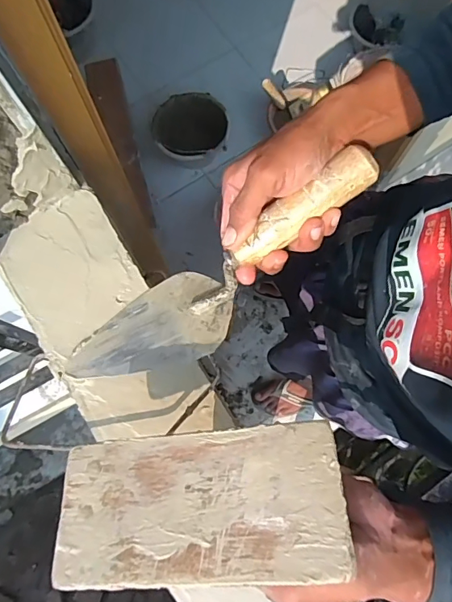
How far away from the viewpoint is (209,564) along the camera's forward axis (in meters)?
0.268

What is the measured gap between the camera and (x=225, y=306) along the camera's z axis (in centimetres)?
40.7

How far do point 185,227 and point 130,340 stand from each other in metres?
1.229

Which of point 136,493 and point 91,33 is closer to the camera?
point 136,493

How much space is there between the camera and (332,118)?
34.0 cm

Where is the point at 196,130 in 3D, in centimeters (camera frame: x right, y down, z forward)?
(-10.0, -58.4, 151.6)

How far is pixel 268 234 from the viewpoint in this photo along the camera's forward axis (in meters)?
0.353

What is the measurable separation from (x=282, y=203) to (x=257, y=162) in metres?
0.039

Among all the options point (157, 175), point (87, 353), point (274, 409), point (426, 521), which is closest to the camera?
point (426, 521)

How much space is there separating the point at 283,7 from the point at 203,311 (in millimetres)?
2088

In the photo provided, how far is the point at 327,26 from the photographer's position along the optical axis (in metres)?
1.724

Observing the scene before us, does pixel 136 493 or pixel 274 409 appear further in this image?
pixel 274 409

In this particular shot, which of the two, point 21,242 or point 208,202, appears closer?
point 21,242

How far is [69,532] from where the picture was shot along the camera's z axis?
29.4 centimetres

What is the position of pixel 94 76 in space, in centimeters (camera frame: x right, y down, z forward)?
(-49.9, -85.5, 167.8)

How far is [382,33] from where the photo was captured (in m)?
1.583

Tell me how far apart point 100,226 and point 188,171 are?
120.5 centimetres

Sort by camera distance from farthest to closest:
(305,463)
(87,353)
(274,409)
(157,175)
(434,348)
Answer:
(157,175)
(274,409)
(87,353)
(434,348)
(305,463)

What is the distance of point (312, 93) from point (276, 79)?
0.992ft

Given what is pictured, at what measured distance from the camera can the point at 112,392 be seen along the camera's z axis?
421 mm

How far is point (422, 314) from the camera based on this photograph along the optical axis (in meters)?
0.376

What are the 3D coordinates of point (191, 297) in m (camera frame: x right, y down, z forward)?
(-0.032, -0.004, 0.423)

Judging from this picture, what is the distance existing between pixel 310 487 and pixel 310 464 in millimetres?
12
